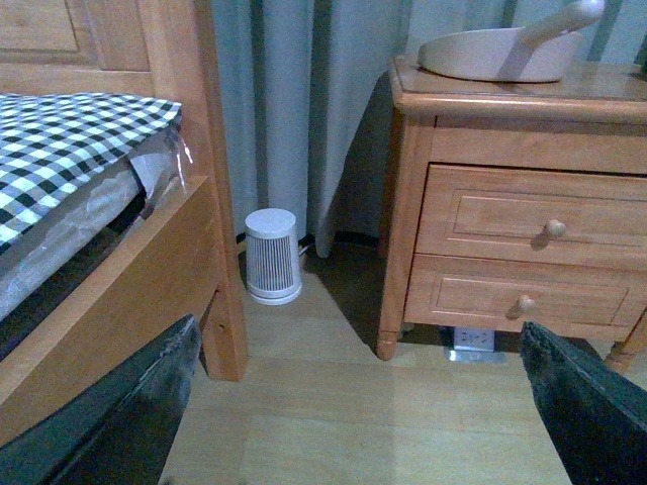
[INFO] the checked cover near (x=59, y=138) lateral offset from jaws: left: 21.5cm
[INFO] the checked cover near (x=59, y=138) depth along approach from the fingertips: 23.8cm
